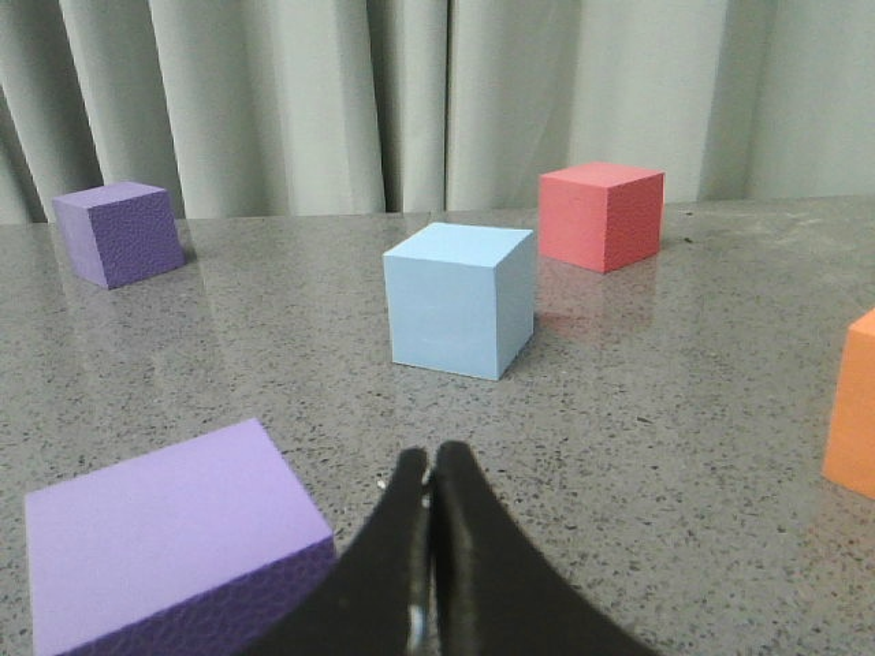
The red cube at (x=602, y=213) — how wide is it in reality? 85 mm or so.
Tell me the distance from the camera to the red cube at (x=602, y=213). Depth: 447 mm.
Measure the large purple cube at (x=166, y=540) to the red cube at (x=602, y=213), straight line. It comes to 359 mm.
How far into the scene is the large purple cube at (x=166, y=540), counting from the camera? I'd estimate 155 mm.
